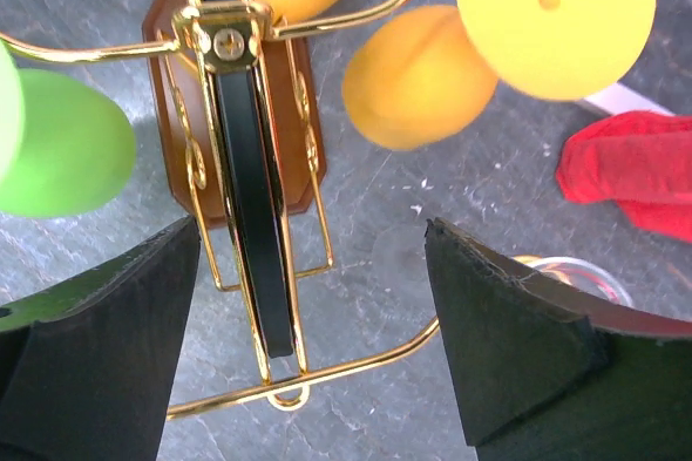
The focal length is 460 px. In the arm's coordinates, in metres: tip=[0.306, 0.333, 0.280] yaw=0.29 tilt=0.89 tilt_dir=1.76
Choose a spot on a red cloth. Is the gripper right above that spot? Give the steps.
Red cloth: pixel (630, 158)
Spot straight below the gripper: (274, 198)
Offset right in the image ≈ 0.268 m
Offset up in the image ≈ 0.033 m
Image right, in the arm's axes = (cos(yaw), sin(yaw)) = (cos(0.29), sin(0.29)) = (0.958, 0.286)
Image up, in the arm's axes = (-sin(yaw), cos(yaw)) = (-0.286, 0.958)
Move = offset right · image right + offset up · image up = 0.268 · (0.958, 0.286) + 0.033 · (-0.286, 0.958) = (0.247, 0.108) m
Goal = tip + move = (0.306, 0.333) + (0.247, 0.108) = (0.553, 0.441) m
Length of the move = √(0.247² + 0.108²) = 0.270 m
Lined up (within 0.02 m)? 0.270 ≥ 0.02, so no
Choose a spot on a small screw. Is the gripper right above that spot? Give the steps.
Small screw: pixel (229, 43)
Spot straight below the gripper: (274, 198)
Offset right in the image ≈ -0.025 m
Offset up in the image ≈ 0.053 m
Image right, in the arm's axes = (cos(yaw), sin(yaw)) = (cos(0.29), sin(0.29)) = (0.958, 0.286)
Image up, in the arm's axes = (-sin(yaw), cos(yaw)) = (-0.286, 0.958)
Move = offset right · image right + offset up · image up = -0.025 · (0.958, 0.286) + 0.053 · (-0.286, 0.958) = (-0.039, 0.044) m
Goal = tip + move = (0.306, 0.333) + (-0.039, 0.044) = (0.267, 0.377) m
Length of the move = √((-0.039)² + 0.044²) = 0.059 m
Lined up (within 0.02 m)? 0.059 ≥ 0.02, so no
